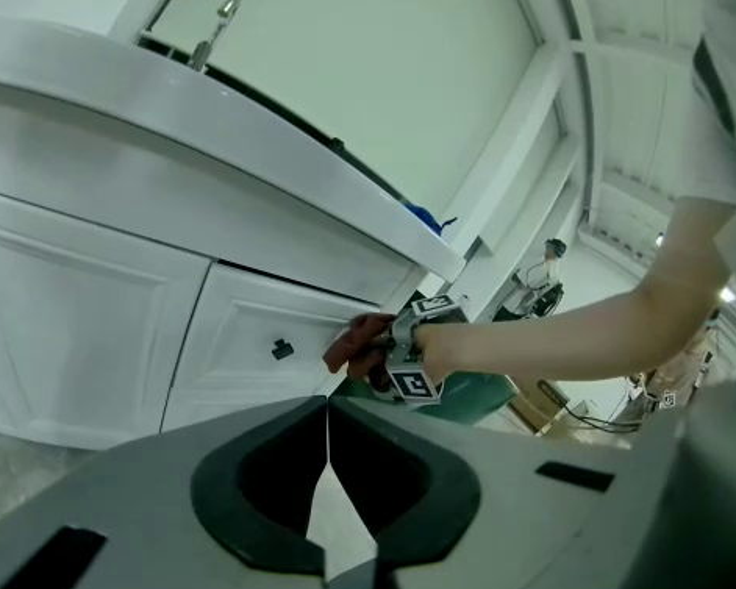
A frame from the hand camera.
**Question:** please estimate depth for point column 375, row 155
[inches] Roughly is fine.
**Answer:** I'd say 33 in.

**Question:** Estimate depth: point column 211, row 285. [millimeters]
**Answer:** 213 mm.

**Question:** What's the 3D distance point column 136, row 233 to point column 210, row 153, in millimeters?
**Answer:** Around 107 mm, point to point.

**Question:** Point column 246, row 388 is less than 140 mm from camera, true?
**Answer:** No.

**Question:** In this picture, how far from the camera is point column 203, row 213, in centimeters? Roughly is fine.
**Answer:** Its depth is about 17 cm.

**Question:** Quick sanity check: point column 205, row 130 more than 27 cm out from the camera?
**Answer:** No.

